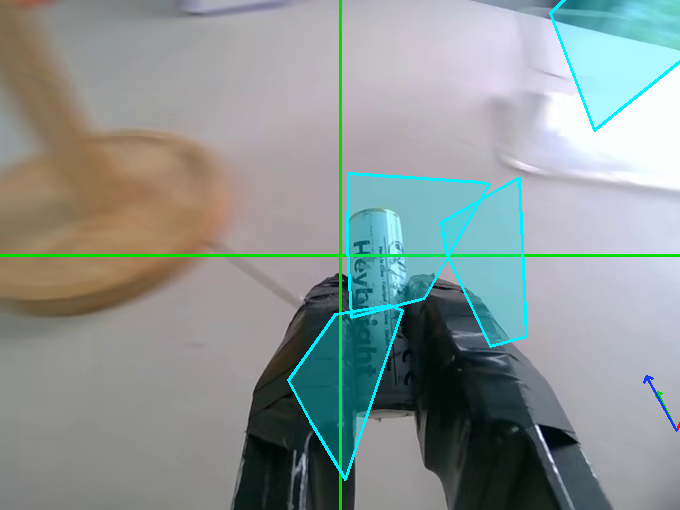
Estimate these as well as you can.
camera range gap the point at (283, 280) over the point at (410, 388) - 0.121 meters
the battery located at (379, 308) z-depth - 0.087 meters
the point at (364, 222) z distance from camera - 0.100 meters
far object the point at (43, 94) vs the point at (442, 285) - the point at (43, 94)
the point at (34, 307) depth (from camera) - 0.183 meters
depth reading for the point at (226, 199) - 0.241 meters
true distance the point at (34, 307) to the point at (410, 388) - 0.180 meters
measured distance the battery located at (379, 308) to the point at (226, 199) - 0.175 meters
